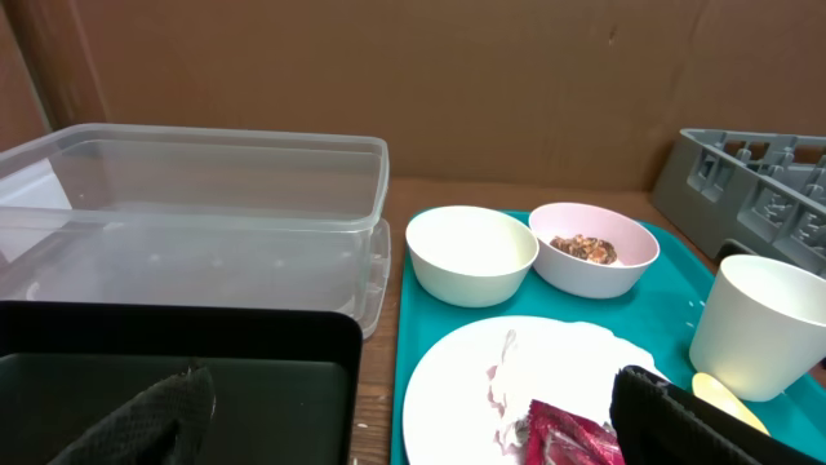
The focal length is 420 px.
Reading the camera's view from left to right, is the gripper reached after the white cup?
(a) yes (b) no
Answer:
b
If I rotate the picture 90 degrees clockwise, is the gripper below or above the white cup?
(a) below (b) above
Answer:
b
